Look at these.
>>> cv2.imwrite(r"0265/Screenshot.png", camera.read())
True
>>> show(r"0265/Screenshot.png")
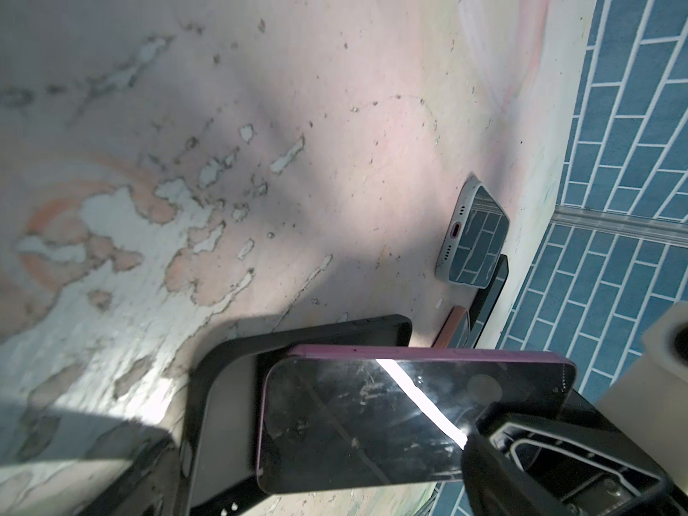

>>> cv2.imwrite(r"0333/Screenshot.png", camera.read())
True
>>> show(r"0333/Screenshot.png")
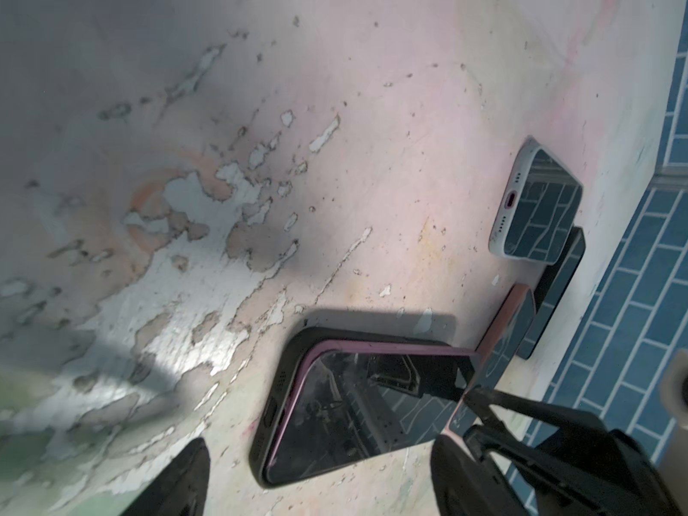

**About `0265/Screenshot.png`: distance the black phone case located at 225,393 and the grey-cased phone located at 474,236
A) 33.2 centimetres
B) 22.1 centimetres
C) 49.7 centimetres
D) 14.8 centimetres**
B

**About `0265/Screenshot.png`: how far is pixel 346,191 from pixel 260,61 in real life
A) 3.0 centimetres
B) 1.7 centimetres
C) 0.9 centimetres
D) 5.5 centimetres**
D

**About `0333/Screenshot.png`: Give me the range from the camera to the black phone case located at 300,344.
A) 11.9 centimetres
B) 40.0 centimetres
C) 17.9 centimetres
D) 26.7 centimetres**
A

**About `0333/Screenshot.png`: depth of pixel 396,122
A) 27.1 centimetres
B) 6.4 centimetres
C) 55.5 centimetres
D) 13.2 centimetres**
D

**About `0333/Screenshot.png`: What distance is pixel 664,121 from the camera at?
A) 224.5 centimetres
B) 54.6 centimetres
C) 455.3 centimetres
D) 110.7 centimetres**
B

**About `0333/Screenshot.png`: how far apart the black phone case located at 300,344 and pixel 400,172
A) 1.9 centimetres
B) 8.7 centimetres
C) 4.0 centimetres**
B

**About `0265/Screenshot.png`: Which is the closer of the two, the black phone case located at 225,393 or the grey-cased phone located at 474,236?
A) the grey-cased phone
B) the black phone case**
B

